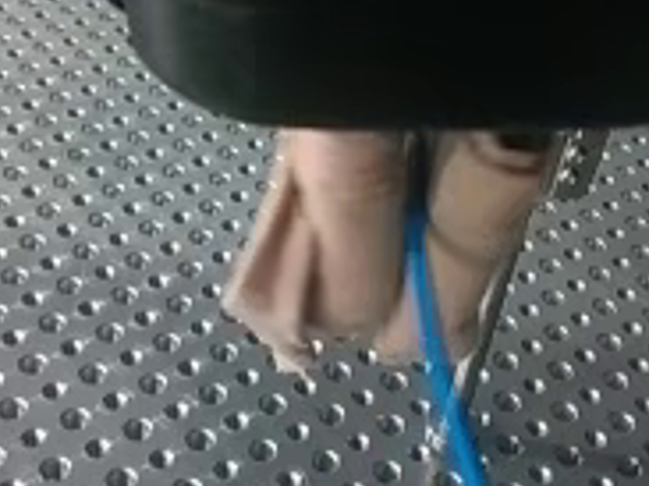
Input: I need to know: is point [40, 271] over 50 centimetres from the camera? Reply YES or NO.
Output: NO.
